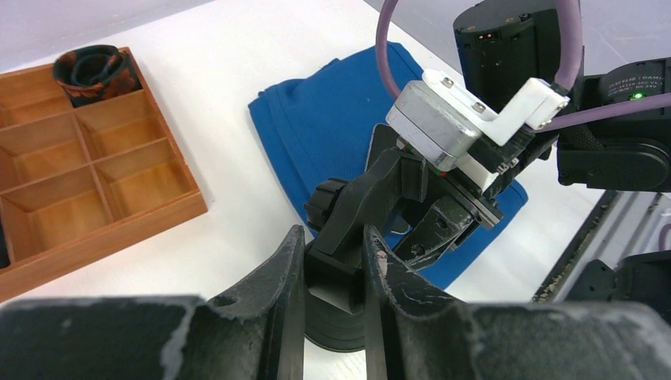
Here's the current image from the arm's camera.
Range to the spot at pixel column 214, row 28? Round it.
About 58 cm from the camera.
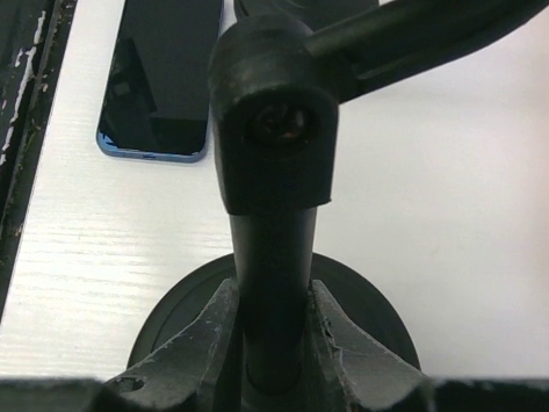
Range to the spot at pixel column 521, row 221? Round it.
About 34 cm from the camera.
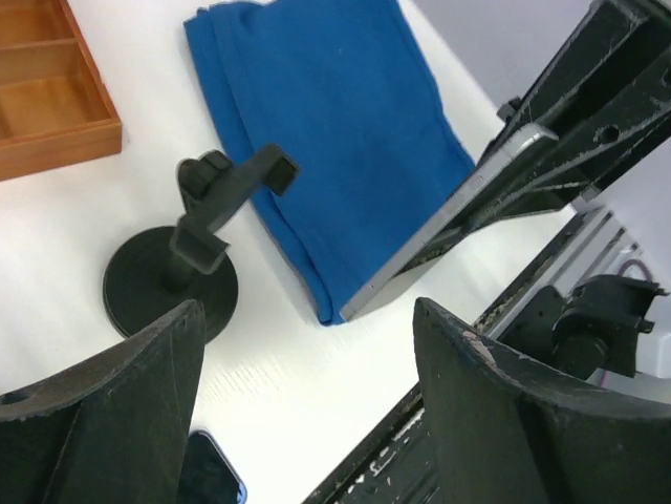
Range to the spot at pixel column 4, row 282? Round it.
About 34 cm from the camera.
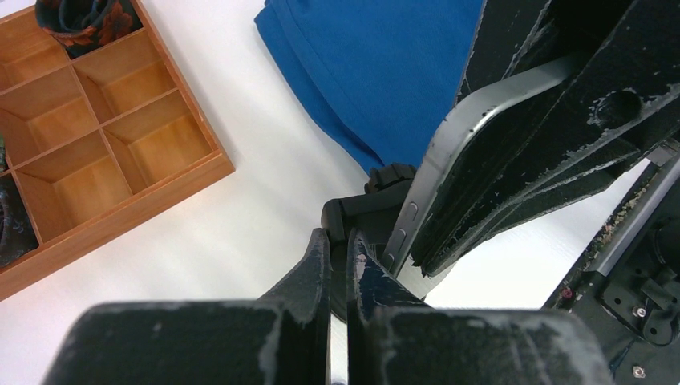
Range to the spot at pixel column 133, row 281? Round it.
About 34 cm from the camera.
